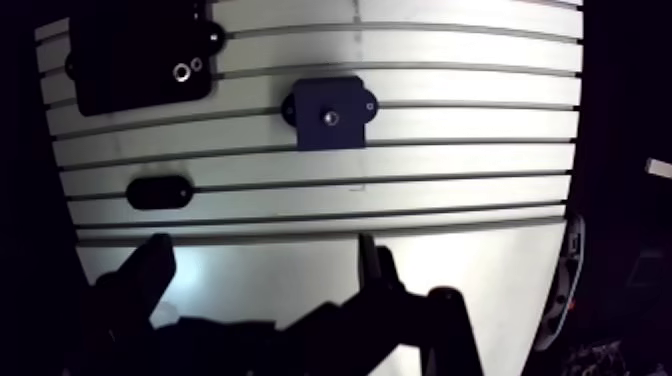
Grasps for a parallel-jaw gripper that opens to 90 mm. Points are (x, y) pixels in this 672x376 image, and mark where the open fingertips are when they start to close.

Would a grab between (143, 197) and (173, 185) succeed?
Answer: No

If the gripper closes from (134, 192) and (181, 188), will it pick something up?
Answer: No

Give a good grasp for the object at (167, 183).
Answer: [[155, 164], [159, 215]]

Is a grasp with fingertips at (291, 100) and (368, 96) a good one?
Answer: Yes

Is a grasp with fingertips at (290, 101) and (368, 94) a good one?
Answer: Yes

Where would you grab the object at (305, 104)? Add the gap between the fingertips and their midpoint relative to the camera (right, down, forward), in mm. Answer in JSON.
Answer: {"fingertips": [[290, 114], [369, 111]], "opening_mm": 90, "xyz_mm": [-2, -97, 426]}

